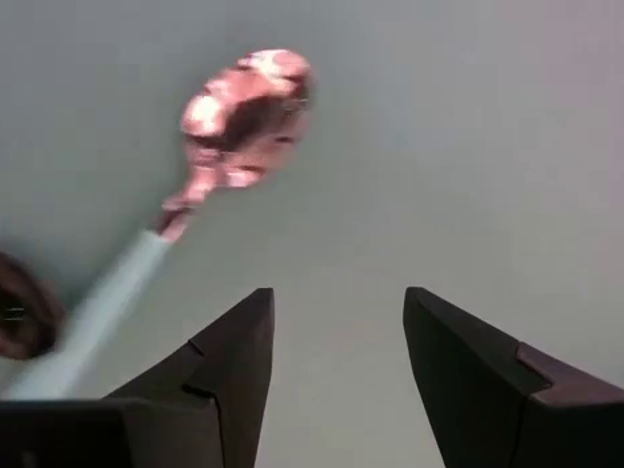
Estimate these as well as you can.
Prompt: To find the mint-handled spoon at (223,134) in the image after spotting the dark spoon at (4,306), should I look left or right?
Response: right

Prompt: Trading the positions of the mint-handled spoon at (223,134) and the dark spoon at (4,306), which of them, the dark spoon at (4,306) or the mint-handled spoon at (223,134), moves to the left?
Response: the mint-handled spoon

